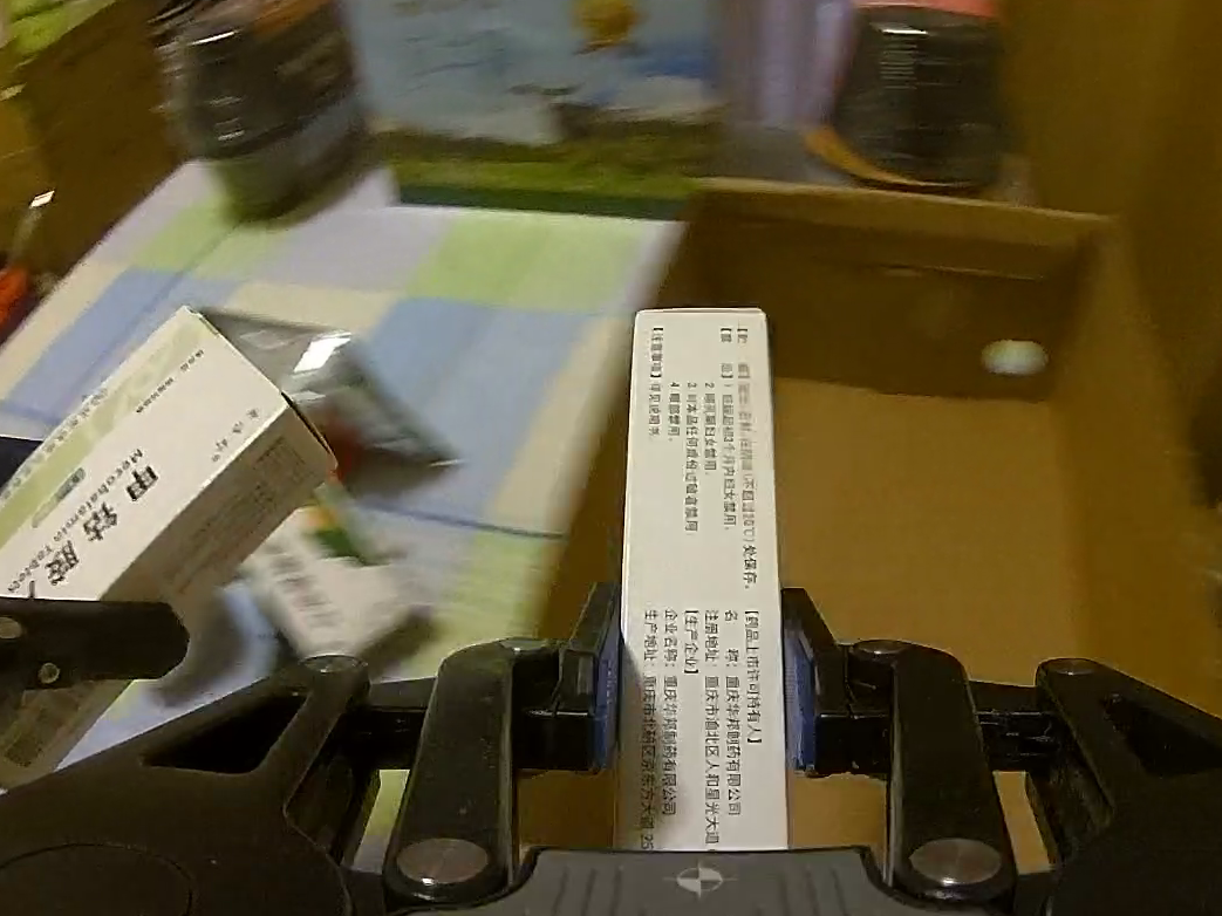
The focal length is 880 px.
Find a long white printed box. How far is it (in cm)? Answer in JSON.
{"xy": [703, 675], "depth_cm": 12.6}
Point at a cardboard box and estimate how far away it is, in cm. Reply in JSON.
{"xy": [547, 56], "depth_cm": 56.6}
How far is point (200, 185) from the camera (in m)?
0.738
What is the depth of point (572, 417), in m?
0.505
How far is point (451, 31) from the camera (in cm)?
56.2
